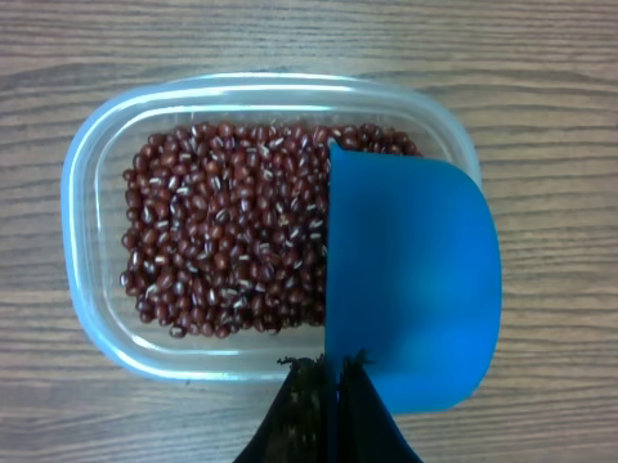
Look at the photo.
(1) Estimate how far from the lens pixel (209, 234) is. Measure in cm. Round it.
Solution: 18 cm
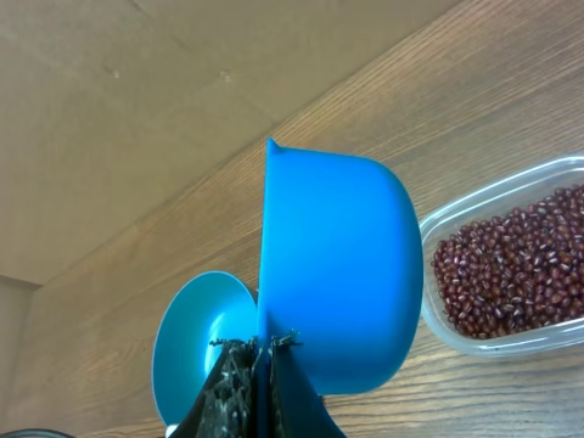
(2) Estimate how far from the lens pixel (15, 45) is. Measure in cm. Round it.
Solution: 44 cm
